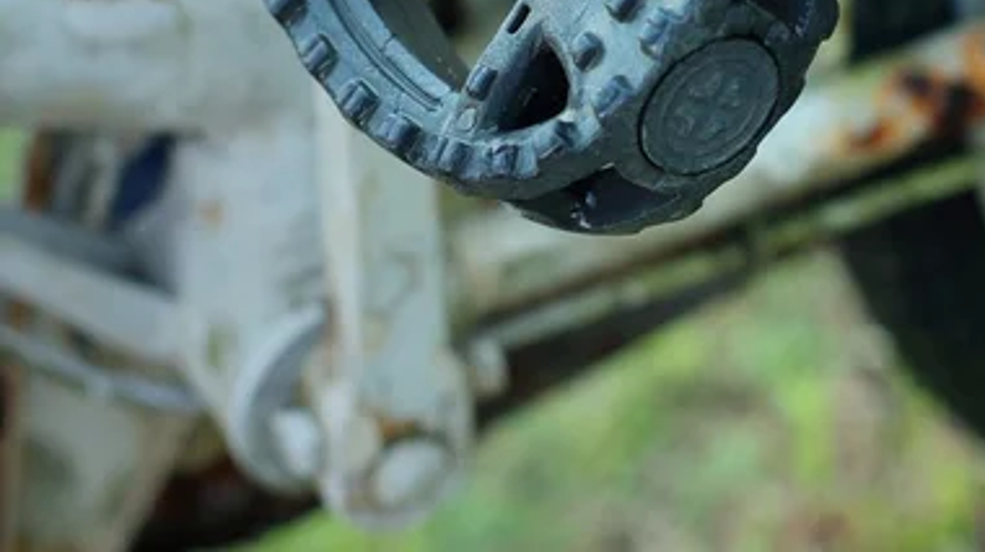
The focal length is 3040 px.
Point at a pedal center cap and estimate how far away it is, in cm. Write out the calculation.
Position in the image: (711, 107)
Endpoints: (654, 161), (765, 53)
Apparent size = √((765 - 654)² + (161 - 53)²) = 155 px
Real size ≈ 2.6 cm
Distance from the camera = focal length × real size / apparent size = 3040 × 2.6 / 155 = 51.0 cm
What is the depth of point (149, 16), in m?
0.632
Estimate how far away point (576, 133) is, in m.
0.497
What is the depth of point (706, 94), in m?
0.501
